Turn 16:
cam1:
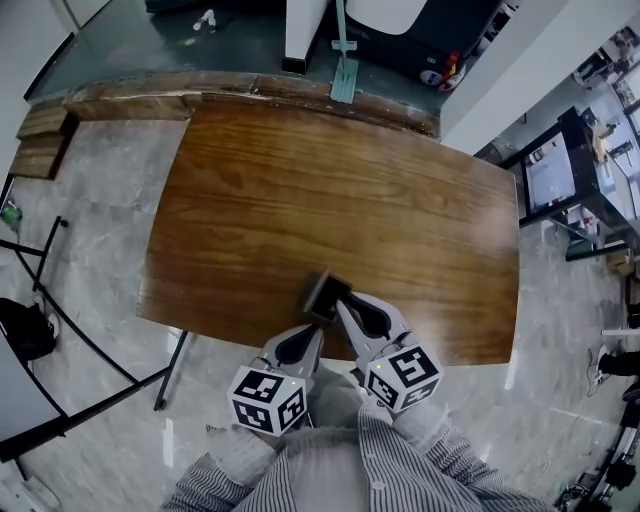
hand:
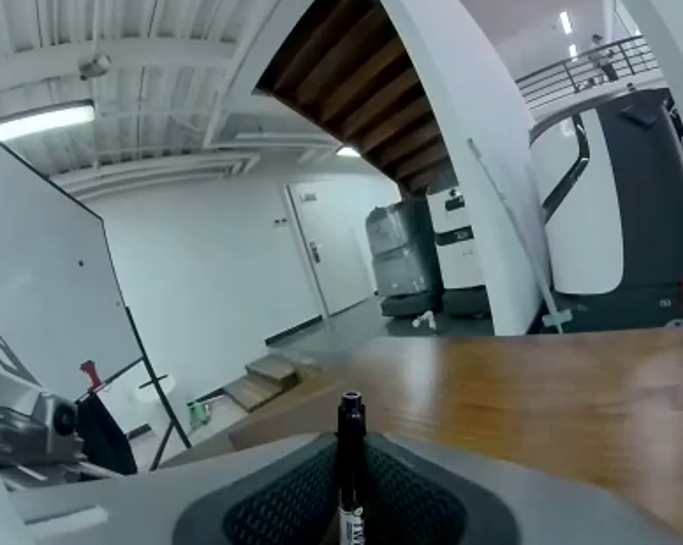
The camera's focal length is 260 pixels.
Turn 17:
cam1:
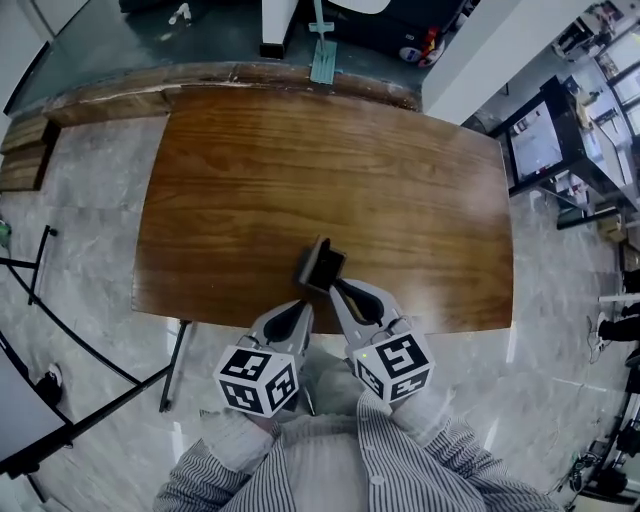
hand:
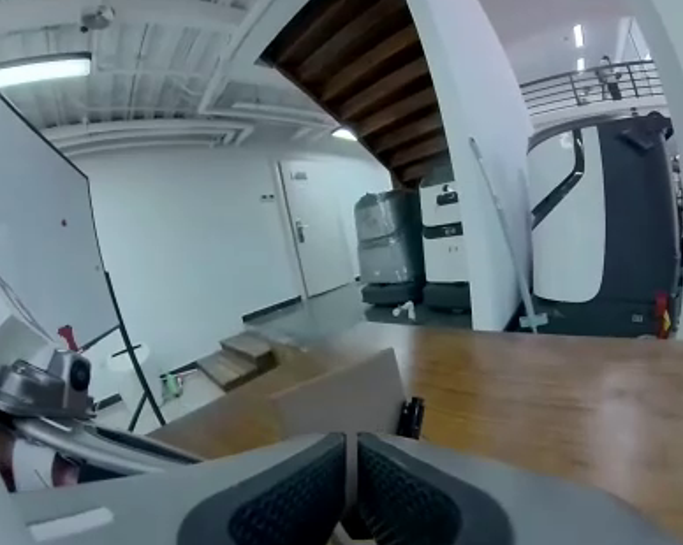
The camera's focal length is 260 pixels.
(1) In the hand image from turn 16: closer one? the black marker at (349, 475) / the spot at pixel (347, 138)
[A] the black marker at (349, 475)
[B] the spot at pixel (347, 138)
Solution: A
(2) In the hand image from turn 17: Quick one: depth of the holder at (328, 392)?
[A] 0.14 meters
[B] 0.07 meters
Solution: A
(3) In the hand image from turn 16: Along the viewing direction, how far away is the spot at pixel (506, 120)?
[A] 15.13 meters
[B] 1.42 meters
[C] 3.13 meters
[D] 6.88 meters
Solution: B
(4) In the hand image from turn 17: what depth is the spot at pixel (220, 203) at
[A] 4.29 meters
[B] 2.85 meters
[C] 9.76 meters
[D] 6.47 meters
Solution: B
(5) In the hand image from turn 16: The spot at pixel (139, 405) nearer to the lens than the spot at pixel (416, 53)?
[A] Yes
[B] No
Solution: B
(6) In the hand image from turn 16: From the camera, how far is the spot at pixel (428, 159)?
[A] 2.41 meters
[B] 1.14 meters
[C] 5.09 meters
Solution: A
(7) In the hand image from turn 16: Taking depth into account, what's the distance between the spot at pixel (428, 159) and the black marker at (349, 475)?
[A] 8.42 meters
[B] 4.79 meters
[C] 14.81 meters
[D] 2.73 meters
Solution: D
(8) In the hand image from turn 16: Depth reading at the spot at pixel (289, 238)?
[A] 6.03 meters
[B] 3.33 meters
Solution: B
